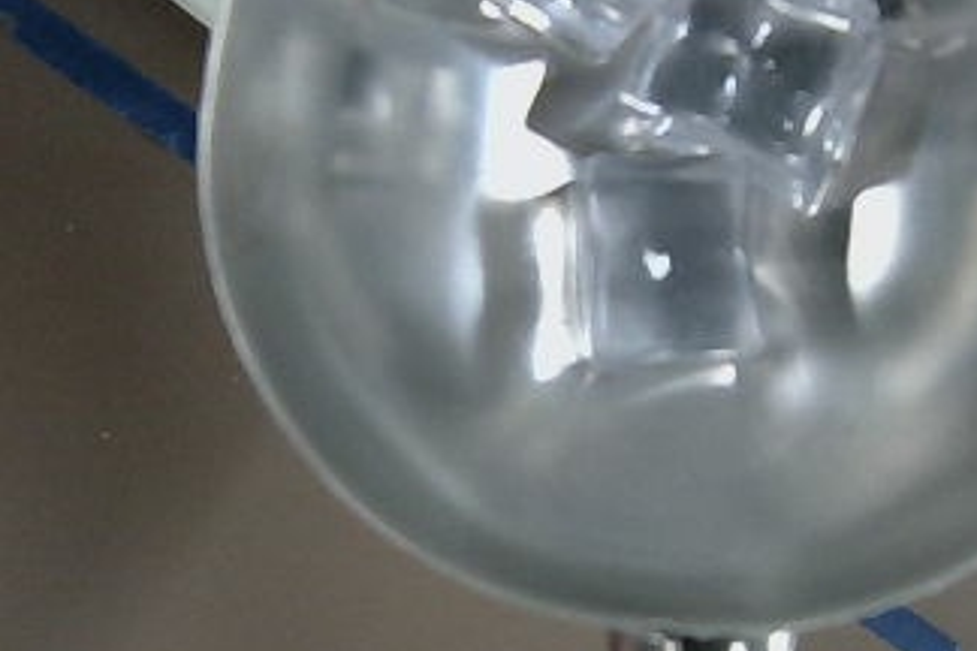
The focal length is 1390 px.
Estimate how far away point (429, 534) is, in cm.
13.0
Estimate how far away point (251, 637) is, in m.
0.320
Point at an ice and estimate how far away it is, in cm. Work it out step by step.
Location: (667, 287)
Edge pixels: (663, 159), (668, 364)
Size in the image = √((668 − 663)² + (364 − 159)²) = 205 px
True size ≈ 2.1 cm
Depth = focal length × true size / size in the image = 1390 × 2.1 / 205 = 14.2 cm
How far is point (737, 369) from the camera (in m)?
0.136
